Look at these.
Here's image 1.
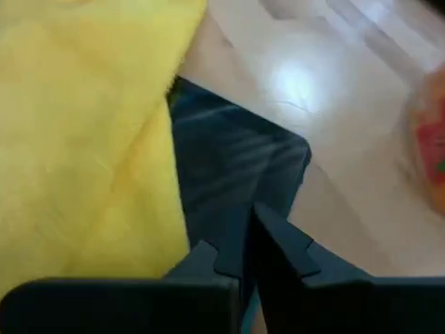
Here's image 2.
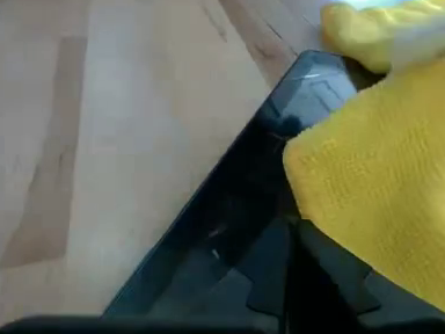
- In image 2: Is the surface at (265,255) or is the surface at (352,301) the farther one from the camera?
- the surface at (265,255)
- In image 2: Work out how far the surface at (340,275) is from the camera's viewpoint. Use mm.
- roughly 69 millimeters
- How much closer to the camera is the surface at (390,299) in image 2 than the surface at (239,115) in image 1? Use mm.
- 84 millimeters
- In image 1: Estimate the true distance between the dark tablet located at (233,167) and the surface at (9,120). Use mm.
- roughly 80 millimeters
